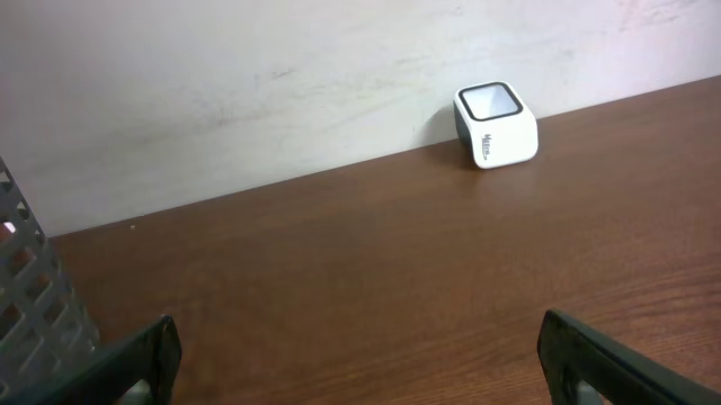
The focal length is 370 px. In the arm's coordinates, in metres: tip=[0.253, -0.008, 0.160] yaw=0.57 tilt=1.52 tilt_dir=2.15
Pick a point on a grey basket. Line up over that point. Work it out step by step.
Grey basket: pixel (49, 331)
Where the gripper would land: below the picture
Error right in the picture ~ -0.237 m
Error up in the picture ~ 0.109 m
Picture right, in the arm's axes = (cos(yaw), sin(yaw)) = (cos(0.57), sin(0.57)) = (0.842, 0.540)
Picture up, in the arm's axes = (-sin(yaw), cos(yaw)) = (-0.540, 0.842)
Move = error right * picture right + error up * picture up = -0.237 * (0.842, 0.540) + 0.109 * (-0.540, 0.842) = (-0.258, -0.036) m
Target = tip + move = (0.253, -0.008) + (-0.258, -0.036) = (-0.005, -0.044) m
Length of the move = sqrt((-0.258)**2 + (-0.036)**2) = 0.260 m
Lined up before moving (within 0.02 m)? 0.260 >= 0.02, so no
